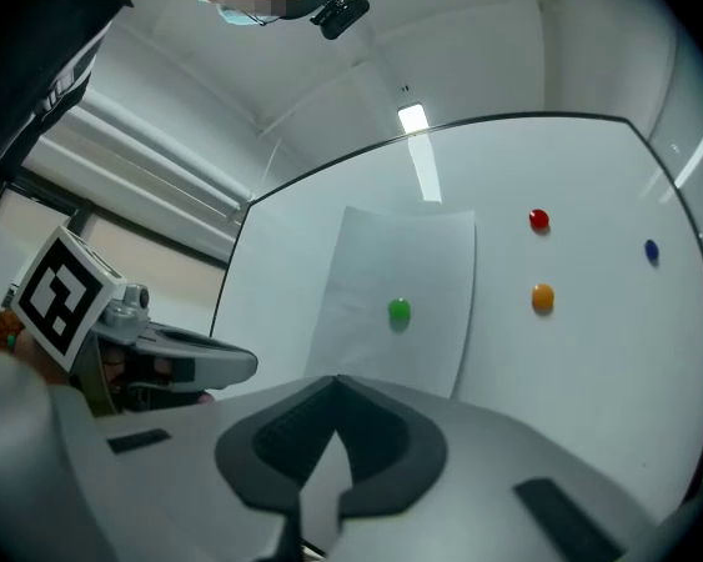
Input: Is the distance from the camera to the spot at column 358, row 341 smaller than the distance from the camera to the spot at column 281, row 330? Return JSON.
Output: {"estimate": true}
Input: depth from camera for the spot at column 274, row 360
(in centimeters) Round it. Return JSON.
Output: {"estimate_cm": 34}
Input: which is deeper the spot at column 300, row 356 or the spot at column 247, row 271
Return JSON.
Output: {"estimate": "spot at column 247, row 271"}
